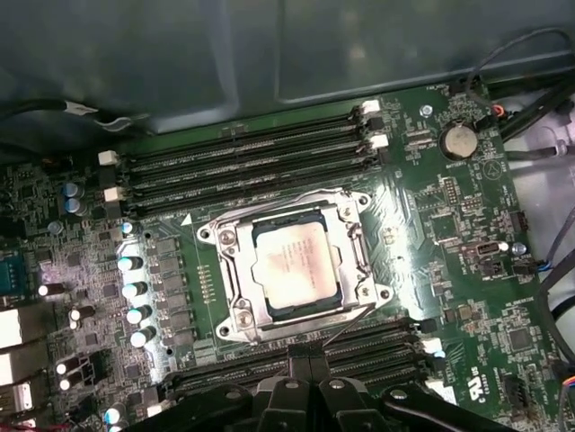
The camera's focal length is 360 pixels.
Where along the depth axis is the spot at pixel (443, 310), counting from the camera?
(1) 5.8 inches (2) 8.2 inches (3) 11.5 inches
2
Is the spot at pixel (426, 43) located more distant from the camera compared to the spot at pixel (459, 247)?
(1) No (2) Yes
1
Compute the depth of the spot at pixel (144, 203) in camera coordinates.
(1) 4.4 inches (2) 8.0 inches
2
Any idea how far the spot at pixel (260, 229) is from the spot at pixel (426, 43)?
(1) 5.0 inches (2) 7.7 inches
1
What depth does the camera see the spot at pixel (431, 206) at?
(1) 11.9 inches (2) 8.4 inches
2
